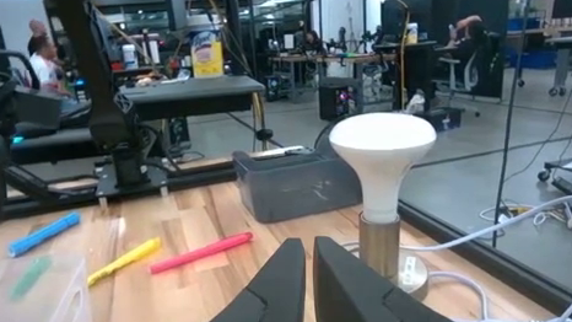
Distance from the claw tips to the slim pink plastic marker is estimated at 42.3 centimeters.
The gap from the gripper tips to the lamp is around 24.8 centimeters.
